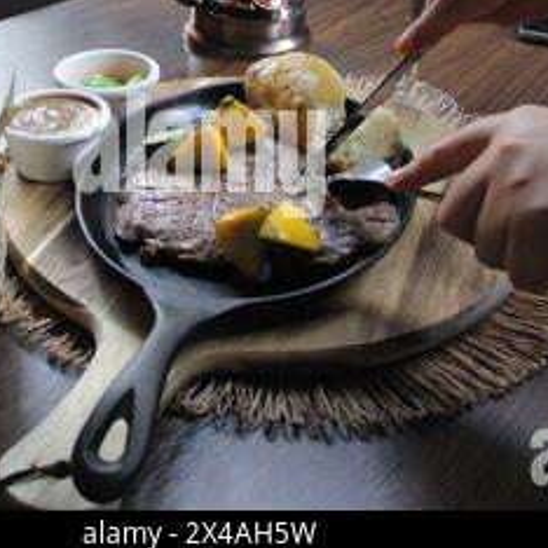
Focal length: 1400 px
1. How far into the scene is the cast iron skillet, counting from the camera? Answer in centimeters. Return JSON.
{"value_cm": 75.8}
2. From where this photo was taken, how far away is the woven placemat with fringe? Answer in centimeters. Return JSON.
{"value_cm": 77.5}
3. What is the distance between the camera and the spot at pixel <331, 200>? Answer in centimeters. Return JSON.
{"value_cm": 87.3}
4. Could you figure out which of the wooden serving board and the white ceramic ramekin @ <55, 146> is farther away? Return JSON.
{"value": "white ceramic ramekin"}
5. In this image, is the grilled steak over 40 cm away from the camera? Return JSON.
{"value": true}
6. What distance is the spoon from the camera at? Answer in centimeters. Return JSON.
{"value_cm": 85.1}
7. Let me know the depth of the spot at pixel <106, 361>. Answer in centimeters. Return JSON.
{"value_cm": 76.9}
